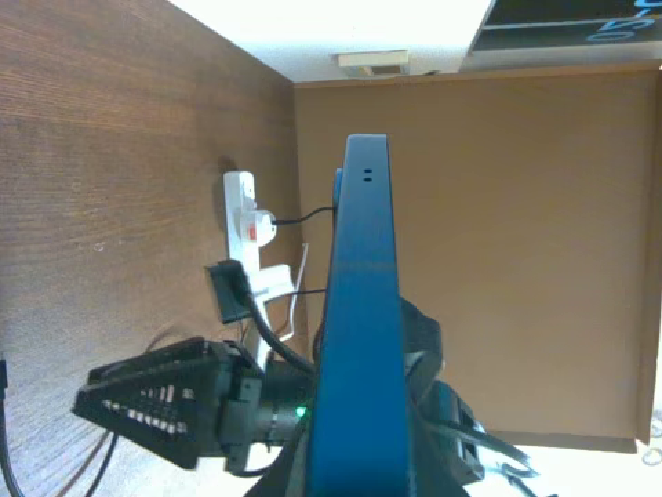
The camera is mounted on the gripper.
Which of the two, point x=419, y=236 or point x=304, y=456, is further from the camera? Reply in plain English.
In this photo, of point x=419, y=236 and point x=304, y=456, the more distant one is point x=419, y=236.
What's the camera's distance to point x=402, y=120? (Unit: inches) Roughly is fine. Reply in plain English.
Point x=402, y=120 sits 39 inches from the camera.
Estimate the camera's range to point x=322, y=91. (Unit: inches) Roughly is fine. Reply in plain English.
In camera coordinates, point x=322, y=91 has a depth of 40 inches.
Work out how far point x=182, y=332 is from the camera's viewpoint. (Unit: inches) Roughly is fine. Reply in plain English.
The range from the camera to point x=182, y=332 is 21 inches.
